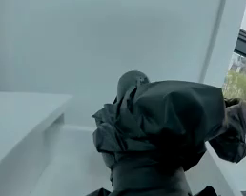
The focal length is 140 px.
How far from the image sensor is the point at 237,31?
0.48m

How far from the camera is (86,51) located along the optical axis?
1.905 ft

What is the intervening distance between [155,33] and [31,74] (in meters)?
0.54

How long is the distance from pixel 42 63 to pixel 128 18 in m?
0.38

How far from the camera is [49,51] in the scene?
1.939 feet

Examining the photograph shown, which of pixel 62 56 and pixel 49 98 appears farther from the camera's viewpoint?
pixel 62 56

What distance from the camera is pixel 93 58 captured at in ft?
1.92

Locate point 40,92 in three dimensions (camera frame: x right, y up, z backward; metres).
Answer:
(-0.369, 0.038, -0.646)

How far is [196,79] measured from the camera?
0.57 meters

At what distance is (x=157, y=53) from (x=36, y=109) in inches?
18.08

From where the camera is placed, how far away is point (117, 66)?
58.6cm

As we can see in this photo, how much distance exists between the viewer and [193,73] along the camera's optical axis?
1.846 feet

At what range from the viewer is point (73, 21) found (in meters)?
0.55

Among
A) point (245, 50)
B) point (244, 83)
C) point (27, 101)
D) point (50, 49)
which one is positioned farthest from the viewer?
point (244, 83)

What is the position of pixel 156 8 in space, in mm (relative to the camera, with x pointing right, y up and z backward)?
(108, 331, -512)

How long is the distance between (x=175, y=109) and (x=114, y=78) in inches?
20.87

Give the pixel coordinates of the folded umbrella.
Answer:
(165, 113)

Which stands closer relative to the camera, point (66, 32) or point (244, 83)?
point (66, 32)
